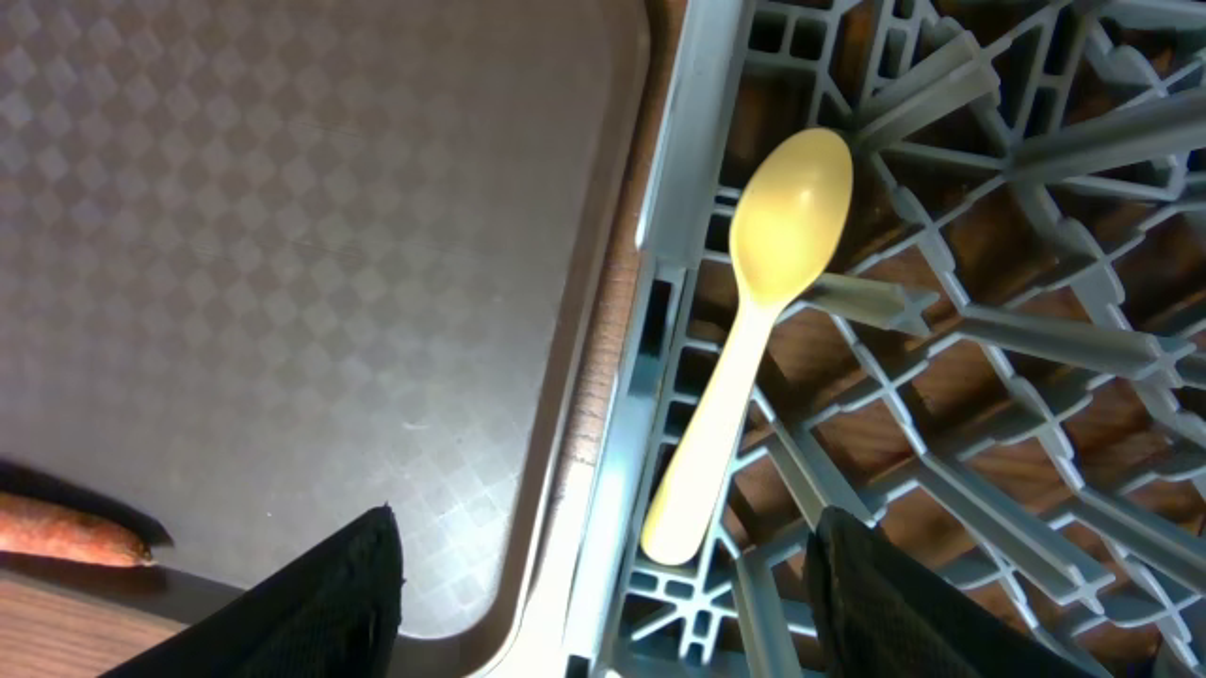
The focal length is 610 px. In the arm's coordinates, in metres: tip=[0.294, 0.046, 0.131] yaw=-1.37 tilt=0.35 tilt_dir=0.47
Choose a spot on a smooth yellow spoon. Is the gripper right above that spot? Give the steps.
Smooth yellow spoon: at (788, 219)
Going straight down, the gripper lands at: (615, 474)
Offset right in the image ≈ 0.047 m
Offset up in the image ≈ 0.061 m
Image right, in the arm's axes = (cos(yaw), sin(yaw)) = (cos(-1.37), sin(-1.37)) = (0.199, -0.980)
Image up, in the arm's axes = (-sin(yaw), cos(yaw)) = (0.980, 0.199)
Move = offset right × image right + offset up × image up = 0.047 × (0.199, -0.980) + 0.061 × (0.980, 0.199) = (0.069, -0.034) m
Goal = tip + move = (0.294, 0.046) + (0.069, -0.034) = (0.363, 0.012) m
Distance to move = √(0.069² + (-0.034)²) = 0.077 m
Lined up (within 0.02 m)? 0.077 ≥ 0.02, so no
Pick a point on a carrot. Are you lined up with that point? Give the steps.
Carrot: at (48, 530)
Going straight down, the gripper lands at: (615, 474)
Offset right in the image ≈ -0.242 m
Offset up in the image ≈ -0.063 m
Image right, in the arm's axes = (cos(yaw), sin(yaw)) = (cos(-1.37), sin(-1.37)) = (0.199, -0.980)
Image up, in the arm's axes = (-sin(yaw), cos(yaw)) = (0.980, 0.199)
Move = offset right × image right + offset up × image up = -0.242 × (0.199, -0.980) + (-0.063) × (0.980, 0.199) = (-0.110, 0.225) m
Goal = tip + move = (0.294, 0.046) + (-0.110, 0.225) = (0.184, 0.271) m
Distance to move = √((-0.110)² + 0.225²) = 0.250 m
Lined up (within 0.02 m)? 0.250 ≥ 0.02, so no
